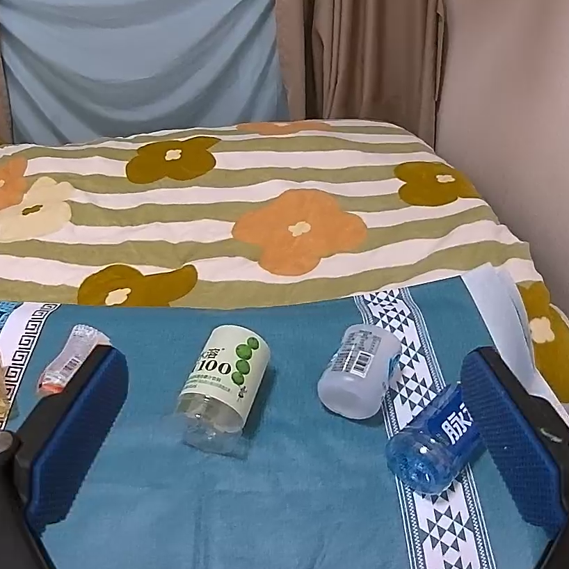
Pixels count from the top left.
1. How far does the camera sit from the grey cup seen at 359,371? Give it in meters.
Looks like 0.348 m.
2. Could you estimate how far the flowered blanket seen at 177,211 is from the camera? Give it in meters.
It's roughly 0.973 m from the lens.
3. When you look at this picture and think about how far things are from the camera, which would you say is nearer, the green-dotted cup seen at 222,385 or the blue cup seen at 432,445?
It's the blue cup.
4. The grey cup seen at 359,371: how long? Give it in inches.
Approximately 3.5 in.
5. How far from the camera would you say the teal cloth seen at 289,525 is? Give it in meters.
Around 0.287 m.
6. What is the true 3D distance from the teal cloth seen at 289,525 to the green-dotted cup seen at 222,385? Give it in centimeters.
13.2 cm or so.
